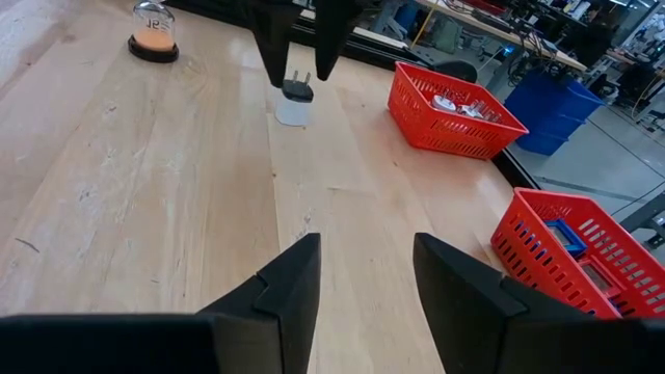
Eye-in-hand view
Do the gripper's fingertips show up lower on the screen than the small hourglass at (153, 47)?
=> yes
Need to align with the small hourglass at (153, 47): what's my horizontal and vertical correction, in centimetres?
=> 19.1 left, 7.0 up
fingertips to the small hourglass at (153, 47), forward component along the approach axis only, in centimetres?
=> 26.2
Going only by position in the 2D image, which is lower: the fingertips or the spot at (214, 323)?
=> the spot at (214, 323)
